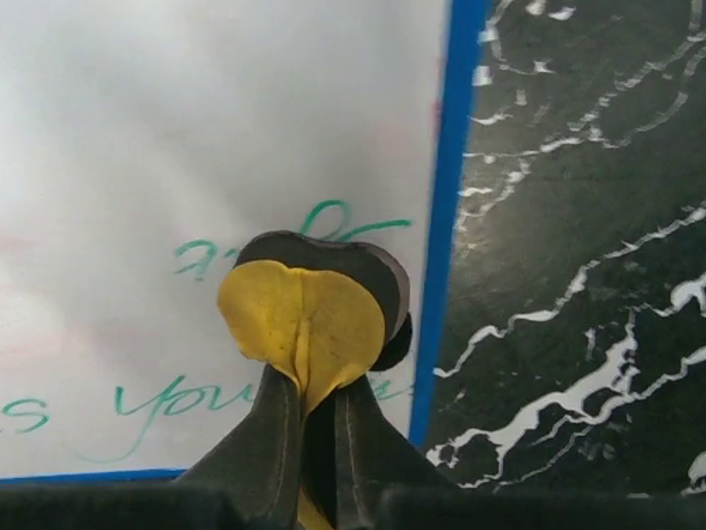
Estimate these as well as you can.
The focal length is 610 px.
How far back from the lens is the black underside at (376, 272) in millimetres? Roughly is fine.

approx. 119 millimeters

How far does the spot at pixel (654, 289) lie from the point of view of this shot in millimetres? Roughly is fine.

approx. 216 millimeters

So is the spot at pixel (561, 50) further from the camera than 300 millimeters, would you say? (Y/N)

N

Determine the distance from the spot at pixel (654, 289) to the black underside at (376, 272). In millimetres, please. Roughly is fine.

approx. 139 millimeters

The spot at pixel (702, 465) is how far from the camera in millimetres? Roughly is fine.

approx. 233 millimeters

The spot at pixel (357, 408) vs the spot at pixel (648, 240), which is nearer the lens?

the spot at pixel (357, 408)

